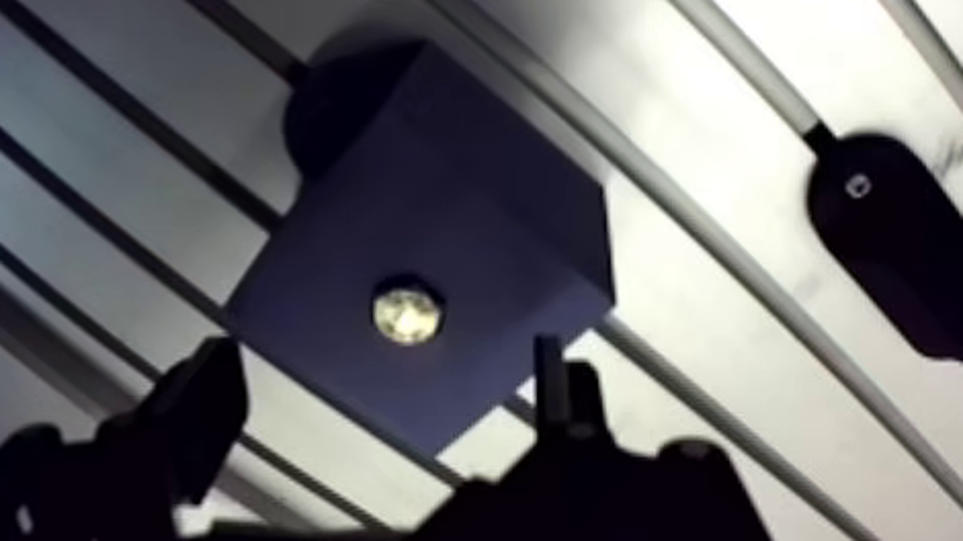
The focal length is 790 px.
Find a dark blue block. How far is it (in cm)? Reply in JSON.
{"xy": [449, 201], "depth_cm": 18.1}
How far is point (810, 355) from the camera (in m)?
0.283
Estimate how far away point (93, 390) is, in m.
0.306
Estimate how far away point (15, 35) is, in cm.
23.1
